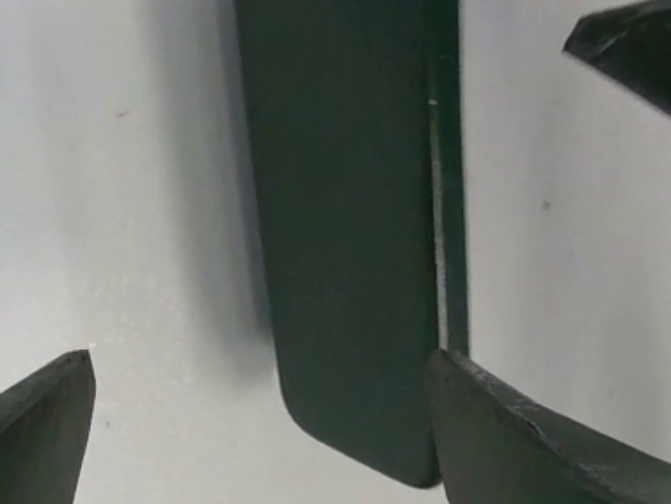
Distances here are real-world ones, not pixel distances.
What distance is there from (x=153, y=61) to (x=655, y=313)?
346 millimetres

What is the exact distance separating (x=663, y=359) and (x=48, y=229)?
389 millimetres

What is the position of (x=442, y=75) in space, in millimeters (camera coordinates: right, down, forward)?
(25, -41, 167)

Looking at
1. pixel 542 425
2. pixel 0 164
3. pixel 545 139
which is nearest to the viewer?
pixel 542 425

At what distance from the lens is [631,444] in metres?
0.45

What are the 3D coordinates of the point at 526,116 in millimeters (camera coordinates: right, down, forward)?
(84, -60, 321)

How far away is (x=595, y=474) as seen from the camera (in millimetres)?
83

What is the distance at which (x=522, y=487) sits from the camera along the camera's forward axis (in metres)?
0.10

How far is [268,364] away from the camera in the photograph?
25.5 cm

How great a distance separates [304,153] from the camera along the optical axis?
0.652 feet

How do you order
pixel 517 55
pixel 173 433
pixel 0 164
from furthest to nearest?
pixel 517 55 > pixel 173 433 > pixel 0 164

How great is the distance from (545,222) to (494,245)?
0.04 metres

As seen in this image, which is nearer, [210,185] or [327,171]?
[327,171]

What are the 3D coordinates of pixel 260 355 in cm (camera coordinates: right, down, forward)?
(-2.8, 3.8, 25.1)

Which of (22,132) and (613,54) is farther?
(613,54)

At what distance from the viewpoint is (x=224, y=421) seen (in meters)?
0.25

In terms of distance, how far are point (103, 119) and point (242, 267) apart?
6.9 cm

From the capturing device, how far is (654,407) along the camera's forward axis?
0.46 metres

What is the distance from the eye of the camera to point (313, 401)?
0.23m

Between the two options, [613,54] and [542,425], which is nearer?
[542,425]

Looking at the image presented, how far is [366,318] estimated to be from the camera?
19.8 cm

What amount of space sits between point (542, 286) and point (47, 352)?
24.3cm

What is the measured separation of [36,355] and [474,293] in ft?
0.64
